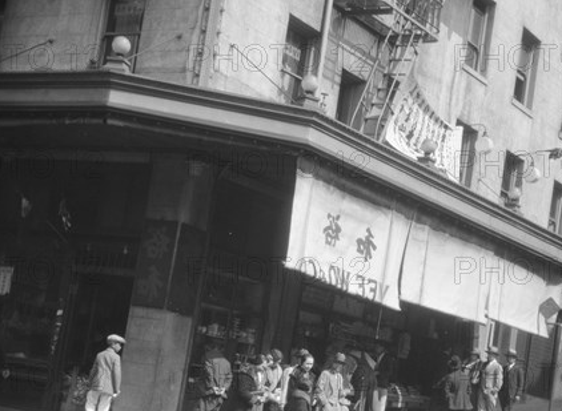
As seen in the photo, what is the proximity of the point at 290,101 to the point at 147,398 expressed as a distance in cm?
598

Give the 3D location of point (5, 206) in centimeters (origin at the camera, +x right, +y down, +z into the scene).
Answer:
(-536, 3, 2171)

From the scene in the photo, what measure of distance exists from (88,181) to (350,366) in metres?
6.08

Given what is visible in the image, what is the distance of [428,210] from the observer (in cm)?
2061

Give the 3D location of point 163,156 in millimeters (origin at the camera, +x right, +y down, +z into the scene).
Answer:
(-2063, -862, 19446)

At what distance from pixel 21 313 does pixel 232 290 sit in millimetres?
4051

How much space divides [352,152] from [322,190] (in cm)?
78

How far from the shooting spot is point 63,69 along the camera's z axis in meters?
19.3

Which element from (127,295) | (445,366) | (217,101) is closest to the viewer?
(217,101)

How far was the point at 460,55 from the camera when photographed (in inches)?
1020

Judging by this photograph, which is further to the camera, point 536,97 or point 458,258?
point 536,97

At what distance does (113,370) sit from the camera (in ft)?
58.5

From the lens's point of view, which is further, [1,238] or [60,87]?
[1,238]

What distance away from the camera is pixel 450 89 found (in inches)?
998

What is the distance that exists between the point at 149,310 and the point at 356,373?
4416mm

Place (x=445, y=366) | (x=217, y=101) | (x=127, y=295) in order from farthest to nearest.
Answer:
(x=445, y=366) > (x=127, y=295) > (x=217, y=101)

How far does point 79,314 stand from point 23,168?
122 inches

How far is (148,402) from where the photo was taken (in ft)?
61.6

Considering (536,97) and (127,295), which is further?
(536,97)

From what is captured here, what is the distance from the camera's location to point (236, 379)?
16.4m

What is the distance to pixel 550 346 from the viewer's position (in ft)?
112

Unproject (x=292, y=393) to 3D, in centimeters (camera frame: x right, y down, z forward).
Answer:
(17, 277, 1625)

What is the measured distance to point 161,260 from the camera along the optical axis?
62.9 ft
